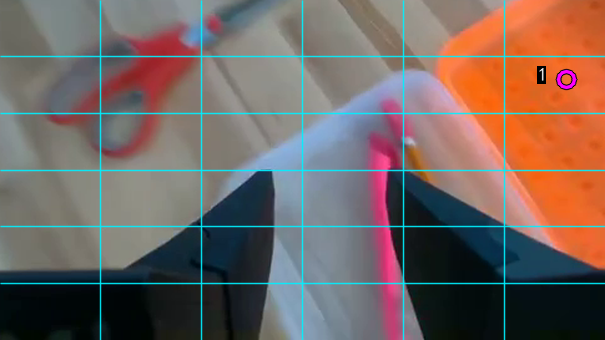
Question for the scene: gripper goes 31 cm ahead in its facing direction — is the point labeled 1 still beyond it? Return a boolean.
false

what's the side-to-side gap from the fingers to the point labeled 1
right by 15.3 cm

